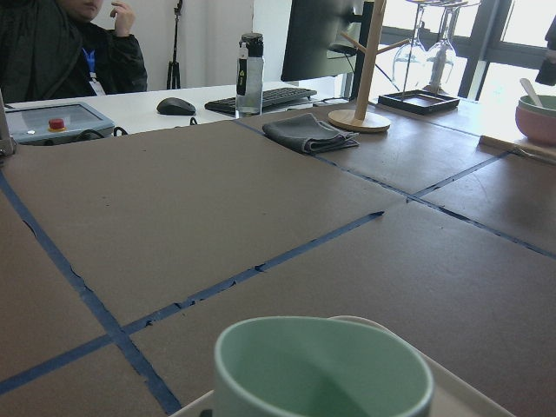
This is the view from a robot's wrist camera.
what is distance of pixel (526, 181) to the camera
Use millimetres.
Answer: It's 627 millimetres away.
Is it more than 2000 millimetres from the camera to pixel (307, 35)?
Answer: no
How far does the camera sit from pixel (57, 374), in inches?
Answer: Depth: 9.6 inches.
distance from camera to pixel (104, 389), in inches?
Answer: About 9.4 inches.
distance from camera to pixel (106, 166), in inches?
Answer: I'd estimate 21.0 inches.
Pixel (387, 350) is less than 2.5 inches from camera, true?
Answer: no
